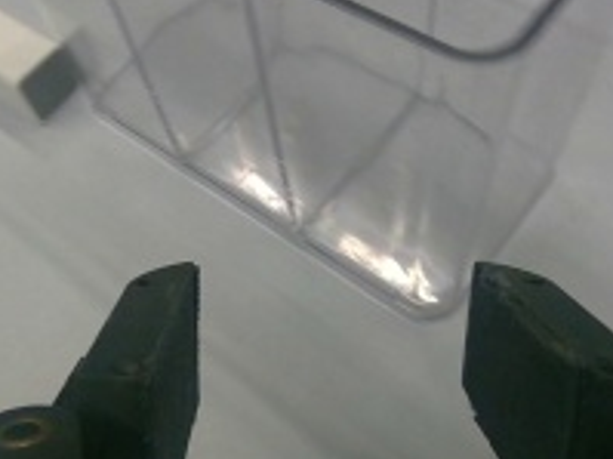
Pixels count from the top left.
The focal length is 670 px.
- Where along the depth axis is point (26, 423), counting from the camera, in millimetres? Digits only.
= 67
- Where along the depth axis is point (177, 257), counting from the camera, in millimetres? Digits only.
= 177
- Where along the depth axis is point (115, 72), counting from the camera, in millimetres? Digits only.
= 201
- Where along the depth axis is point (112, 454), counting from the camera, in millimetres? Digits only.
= 69
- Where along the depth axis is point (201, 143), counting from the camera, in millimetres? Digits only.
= 186
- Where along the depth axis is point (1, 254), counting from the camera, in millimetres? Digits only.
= 182
